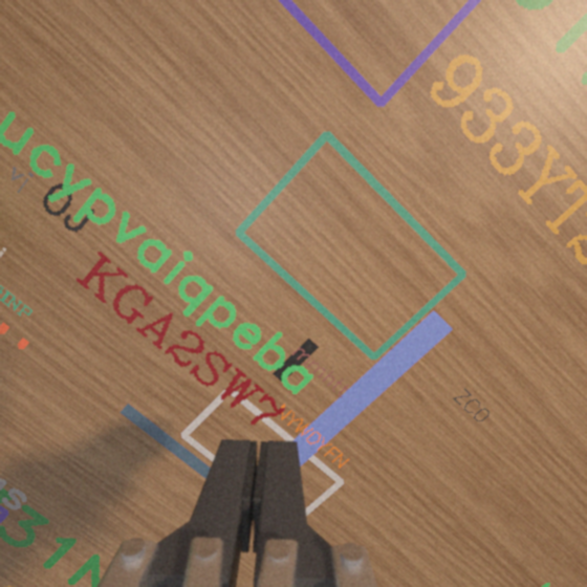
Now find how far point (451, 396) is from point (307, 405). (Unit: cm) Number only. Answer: 7.6
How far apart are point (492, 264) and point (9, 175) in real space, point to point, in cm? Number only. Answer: 23.0
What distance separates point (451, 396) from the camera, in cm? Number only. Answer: 20.7
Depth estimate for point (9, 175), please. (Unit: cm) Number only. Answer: 18.2
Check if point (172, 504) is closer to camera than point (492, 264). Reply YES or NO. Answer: NO
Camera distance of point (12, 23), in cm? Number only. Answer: 16.7
